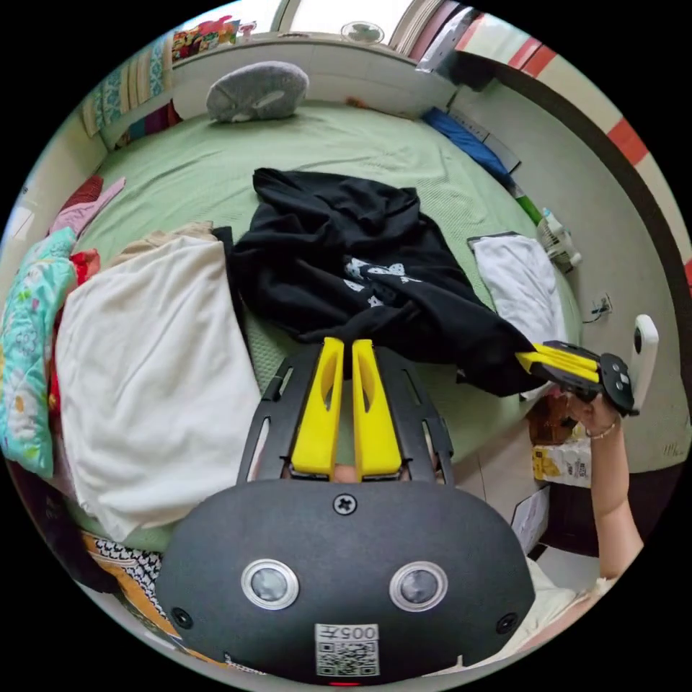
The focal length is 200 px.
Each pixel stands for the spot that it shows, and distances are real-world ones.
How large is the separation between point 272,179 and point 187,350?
385 mm

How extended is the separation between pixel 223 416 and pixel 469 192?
904mm

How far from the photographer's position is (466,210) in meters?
0.460

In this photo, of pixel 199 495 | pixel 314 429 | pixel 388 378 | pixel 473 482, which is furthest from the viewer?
pixel 473 482

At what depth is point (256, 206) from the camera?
1.036ft

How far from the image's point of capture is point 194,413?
0.526ft

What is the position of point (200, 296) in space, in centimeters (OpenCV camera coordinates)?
(-16.7, -6.1, 18.6)

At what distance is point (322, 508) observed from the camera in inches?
1.80

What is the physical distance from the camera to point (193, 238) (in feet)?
0.615

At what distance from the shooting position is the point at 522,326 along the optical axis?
33.9 cm

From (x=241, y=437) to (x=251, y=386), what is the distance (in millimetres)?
53

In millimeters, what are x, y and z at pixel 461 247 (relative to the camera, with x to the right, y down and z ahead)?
(269, -247, 404)

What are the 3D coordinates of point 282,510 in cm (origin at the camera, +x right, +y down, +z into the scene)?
(-1.8, 4.4, 4.4)

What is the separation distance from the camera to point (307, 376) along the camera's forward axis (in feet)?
0.308

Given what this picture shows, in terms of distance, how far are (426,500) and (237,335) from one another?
0.222 meters

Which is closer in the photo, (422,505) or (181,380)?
(422,505)

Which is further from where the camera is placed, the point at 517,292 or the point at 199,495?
the point at 517,292

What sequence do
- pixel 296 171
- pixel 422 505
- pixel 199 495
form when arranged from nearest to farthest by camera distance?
1. pixel 422 505
2. pixel 199 495
3. pixel 296 171

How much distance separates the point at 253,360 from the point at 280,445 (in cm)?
22.6

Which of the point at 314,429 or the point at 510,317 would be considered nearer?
the point at 314,429

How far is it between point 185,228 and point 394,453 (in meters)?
0.370

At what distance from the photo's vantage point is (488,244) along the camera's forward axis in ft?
1.239

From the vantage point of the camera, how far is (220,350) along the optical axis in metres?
0.190
